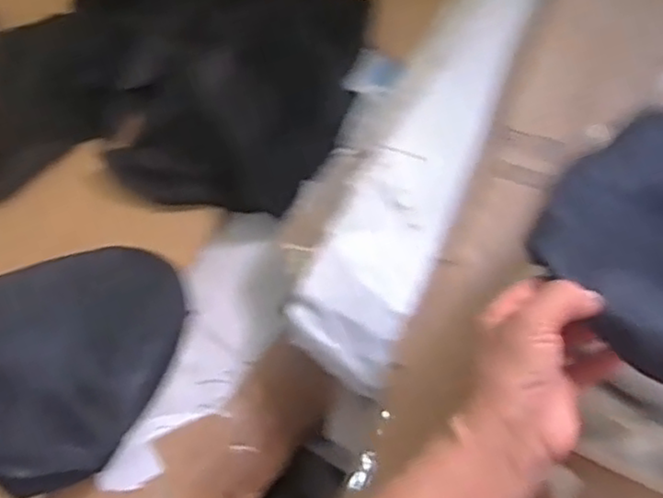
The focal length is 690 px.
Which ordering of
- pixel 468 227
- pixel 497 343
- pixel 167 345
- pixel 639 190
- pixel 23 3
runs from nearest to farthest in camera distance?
pixel 497 343, pixel 639 190, pixel 468 227, pixel 167 345, pixel 23 3

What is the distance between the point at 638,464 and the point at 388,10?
739 millimetres

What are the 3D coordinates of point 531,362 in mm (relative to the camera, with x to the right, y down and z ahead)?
(107, 61, 382)

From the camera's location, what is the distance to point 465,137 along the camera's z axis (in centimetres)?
75.6

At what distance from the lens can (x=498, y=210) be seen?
0.703 metres

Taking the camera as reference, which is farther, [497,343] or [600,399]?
[600,399]

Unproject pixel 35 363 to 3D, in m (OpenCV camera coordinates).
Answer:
(-0.316, 0.121, 0.729)

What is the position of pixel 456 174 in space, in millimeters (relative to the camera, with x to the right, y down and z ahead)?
(132, -80, 744)

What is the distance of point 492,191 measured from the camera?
2.358 ft

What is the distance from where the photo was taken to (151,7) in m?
0.884

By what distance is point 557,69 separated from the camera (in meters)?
0.739

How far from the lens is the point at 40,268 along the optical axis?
757 mm

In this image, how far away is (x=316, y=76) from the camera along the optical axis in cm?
84.2

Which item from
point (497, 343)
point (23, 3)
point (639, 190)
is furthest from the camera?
point (23, 3)

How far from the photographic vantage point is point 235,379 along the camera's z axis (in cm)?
79.2

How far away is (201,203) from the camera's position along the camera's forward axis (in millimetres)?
826

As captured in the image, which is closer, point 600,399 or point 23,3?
point 600,399

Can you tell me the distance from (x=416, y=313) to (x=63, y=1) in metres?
0.641

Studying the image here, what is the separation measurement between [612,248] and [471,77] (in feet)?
1.192

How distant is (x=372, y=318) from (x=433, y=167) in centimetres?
17.9

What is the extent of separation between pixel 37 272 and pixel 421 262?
42.0 centimetres

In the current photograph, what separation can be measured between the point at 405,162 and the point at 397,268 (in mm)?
123

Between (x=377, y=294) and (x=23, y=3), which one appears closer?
(x=377, y=294)
